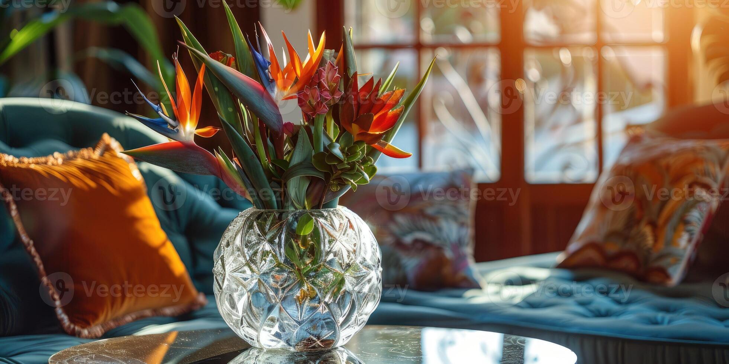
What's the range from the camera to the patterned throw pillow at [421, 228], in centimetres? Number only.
197.3

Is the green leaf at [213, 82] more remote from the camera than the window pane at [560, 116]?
no

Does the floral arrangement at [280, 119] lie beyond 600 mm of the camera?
yes

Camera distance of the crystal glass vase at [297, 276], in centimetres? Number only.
118.2

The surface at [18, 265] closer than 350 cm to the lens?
yes

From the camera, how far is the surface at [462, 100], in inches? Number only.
114.0

